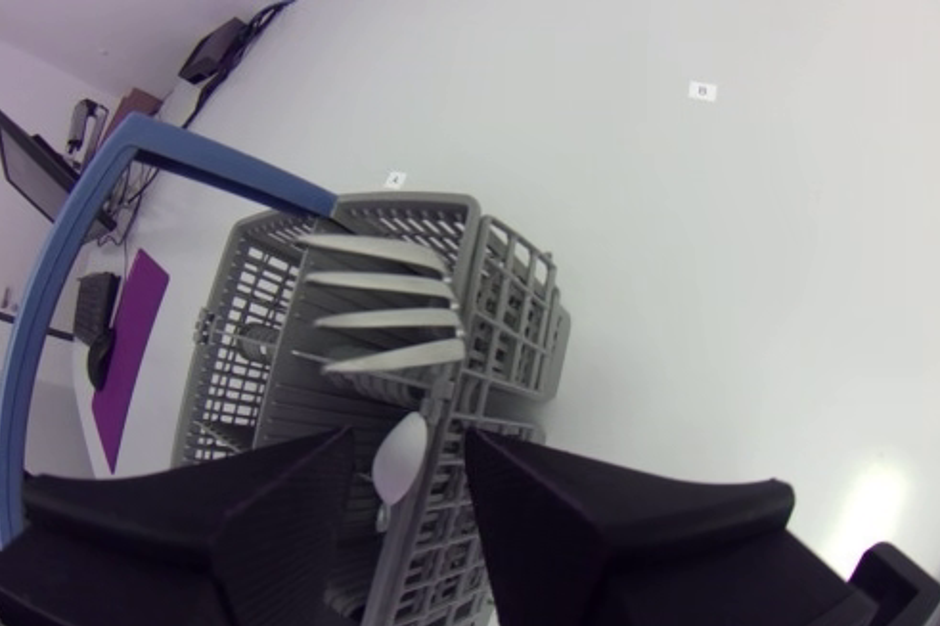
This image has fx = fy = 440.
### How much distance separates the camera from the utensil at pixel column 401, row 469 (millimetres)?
117

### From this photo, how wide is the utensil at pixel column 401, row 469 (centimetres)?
1.3

